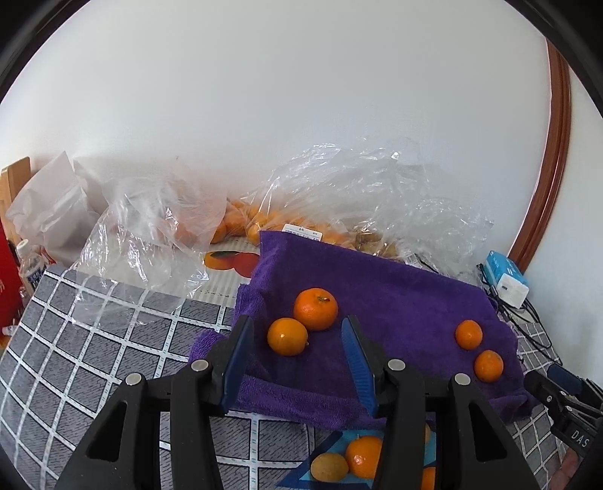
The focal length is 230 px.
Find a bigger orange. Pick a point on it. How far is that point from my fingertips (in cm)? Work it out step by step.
Where the fingertips would meet: at (296, 322), depth ≈ 13.1 cm
Bigger orange: at (316, 309), depth ≈ 20.4 cm
Ahead = object depth - fingertip depth = 20.4 - 13.1 = 7.3 cm
Right of the fingertips ≈ 1.7 cm
Down from the fingertips ≈ 0.8 cm
Straight-line distance = sqrt(ahead^2 + right^2 + down^2) = sqrt(7.3^2 + 1.7^2 + 0.8^2) = 7.5 cm
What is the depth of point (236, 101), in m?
0.30
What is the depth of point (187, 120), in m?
0.32
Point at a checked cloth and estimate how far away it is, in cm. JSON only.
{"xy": [113, 339], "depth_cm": 15.4}
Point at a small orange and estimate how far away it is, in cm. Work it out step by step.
Location: (287, 336)
Opposite edges: (267, 337), (308, 337)
Span in pixels = 308 - 267 = 41 px
Actual span ≈ 3.4 cm
Distance = focal length * actual span / span in pixels = 230 * 3.4 / 41 = 19.1 cm
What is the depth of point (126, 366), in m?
0.14
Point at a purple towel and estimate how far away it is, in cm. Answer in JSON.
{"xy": [377, 287], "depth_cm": 29.4}
